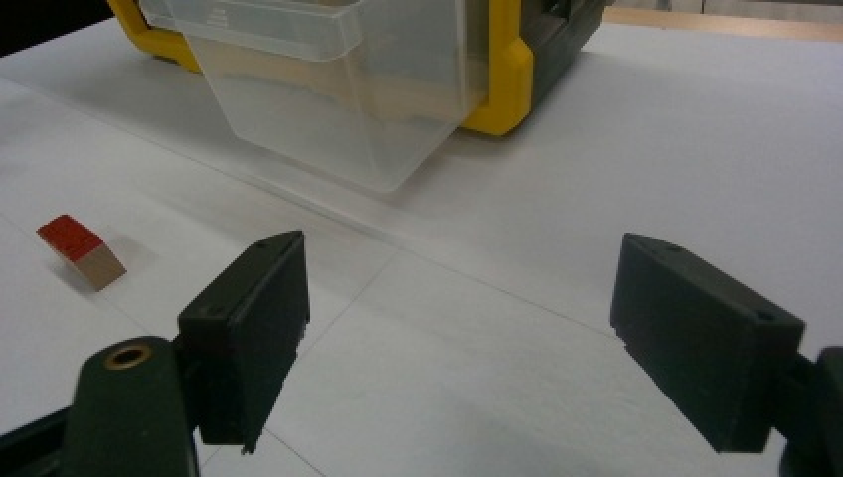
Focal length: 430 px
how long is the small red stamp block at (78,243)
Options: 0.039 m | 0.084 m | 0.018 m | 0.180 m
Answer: 0.039 m
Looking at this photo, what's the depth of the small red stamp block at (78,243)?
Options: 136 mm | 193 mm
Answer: 193 mm
